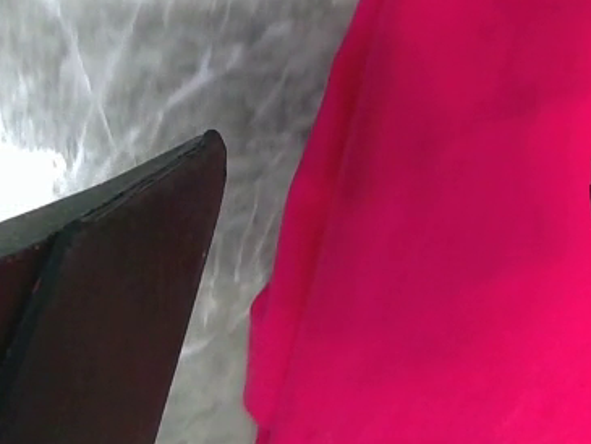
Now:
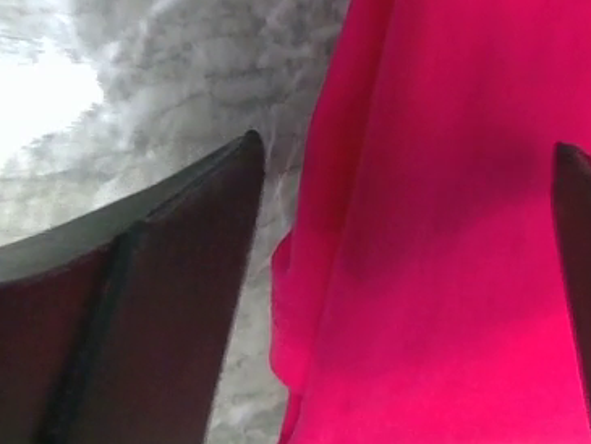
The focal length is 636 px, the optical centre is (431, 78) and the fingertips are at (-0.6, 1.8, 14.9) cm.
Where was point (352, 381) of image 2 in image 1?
[314, 414]
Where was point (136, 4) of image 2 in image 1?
[156, 97]
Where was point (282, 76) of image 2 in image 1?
[266, 156]
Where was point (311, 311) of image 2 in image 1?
[284, 350]
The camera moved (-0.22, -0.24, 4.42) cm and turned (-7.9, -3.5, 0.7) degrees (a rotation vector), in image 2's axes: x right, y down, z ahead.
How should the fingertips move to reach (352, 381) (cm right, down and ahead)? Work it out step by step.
In image 1: (314, 414)
Lens distortion: small
Without the rotation = (314, 414) rotated by (7.9, 3.5, -0.7) degrees = (363, 308)
Disparity in y = 308 - 381 = -73 px
Pixels from centre = 308 - 78 = 230 px
Depth = (focal length × move down - pixels from centre × move ahead) / disparity = (636 × (-0.24) - 230 × 4.42) / (-73) = (-152.64 - 1016.6) / (-73) = -1169.24 / (-73) = 16.0 cm
Right of the camera = (x - centre x) × depth / focal length = (352 - 431) × 16.0 / 636 = -2.0 cm
Down from the camera = (y - centre y) × depth / focal length = (381 - 78) × 16.0 / 636 = 7.6 cm
Offset = (right, down, depth) - fingertips = (-2.0, 7.6, 16.0) - (-0.6, 1.8, 14.9) = (-1.4, 5.8, 1.1) cm
Between the fingers? no
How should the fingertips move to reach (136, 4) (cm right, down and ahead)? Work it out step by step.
In image 1: (156, 97)
Lens distortion: small
Without the rotation = (156, 97) rotated by (7.9, 3.5, -0.7) degrees = (200, 13)
Disparity in x = 200 - 136 = 64 px
Pixels from centre = 200 - 431 = -231 px
Depth = (focal length × move right - pixels from centre × move ahead) / disparity = (636 × (-0.22) - (-231) × 4.42) / 64 = (-139.92 - (-1021.02)) / 64 = 881.1 / 64 = 13.8 cm
Right of the camera = (x - centre x) × depth / focal length = (136 - 431) × 13.8 / 636 = -6.4 cm
Down from the camera = (y - centre y) × depth / focal length = (4 - 78) × 13.8 / 636 = -1.6 cm
Offset = (right, down, depth) - fingertips = (-6.4, -1.6, 13.8) - (-0.6, 1.8, 14.9) = (-5.8, -3.4, -1.1) cm
Between the fingers? no
